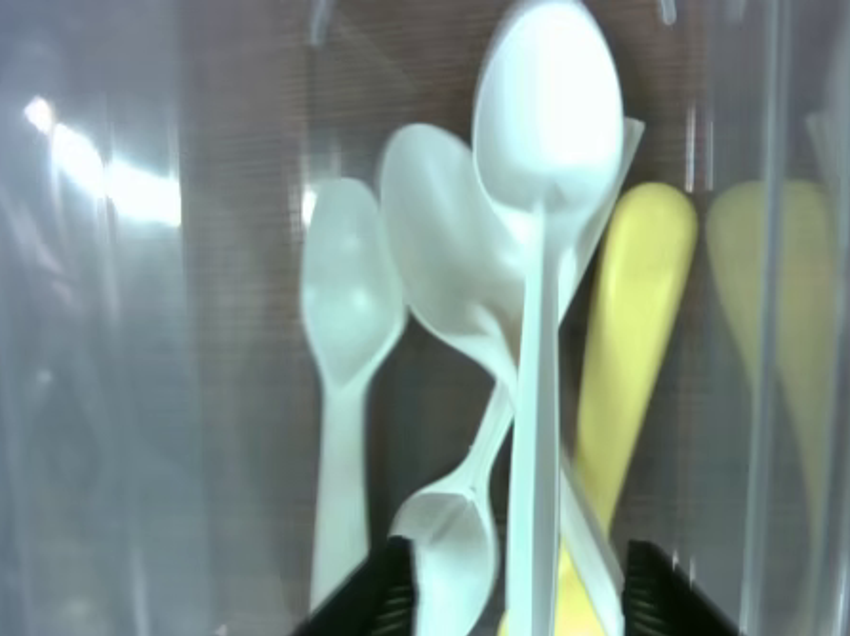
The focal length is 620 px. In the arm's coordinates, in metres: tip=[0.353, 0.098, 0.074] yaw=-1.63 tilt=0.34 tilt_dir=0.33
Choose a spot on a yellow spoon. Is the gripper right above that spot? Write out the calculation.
Yellow spoon: at (652, 229)
Where the gripper would land: (559, 429)
Gap right in the picture ≈ 0.023 m
Gap up in the picture ≈ 0.054 m
Picture right, in the arm's axes = (cos(yaw), sin(yaw)) = (cos(-1.63), sin(-1.63)) = (-0.059, -0.998)
Picture up, in the arm's axes = (-sin(yaw), cos(yaw)) = (0.998, -0.059)
Move = gap right · picture right + gap up · picture up = 0.023 · (-0.059, -0.998) + 0.054 · (0.998, -0.059) = (0.053, -0.026) m
New position = tip + move = (0.353, 0.098) + (0.053, -0.026) = (0.406, 0.072) m
Length of the move = √(0.053² + (-0.026)²) = 0.059 m
Lined up (within 0.02 m)? 0.059 ≥ 0.02, so no
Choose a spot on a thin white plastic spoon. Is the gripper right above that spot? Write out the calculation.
Thin white plastic spoon: at (353, 301)
Where the gripper would land: (559, 429)
Gap right in the picture ≈ -0.057 m
Gap up in the picture ≈ 0.036 m
Picture right, in the arm's axes = (cos(yaw), sin(yaw)) = (cos(-1.63), sin(-1.63)) = (-0.059, -0.998)
Picture up, in the arm's axes = (-sin(yaw), cos(yaw)) = (0.998, -0.059)
Move = gap right · picture right + gap up · picture up = -0.057 · (-0.059, -0.998) + 0.036 · (0.998, -0.059) = (0.039, 0.055) m
New position = tip + move = (0.353, 0.098) + (0.039, 0.055) = (0.392, 0.153) m
Length of the move = √(0.039² + 0.055²) = 0.067 m
Lined up (within 0.02 m)? 0.067 ≥ 0.02, so no
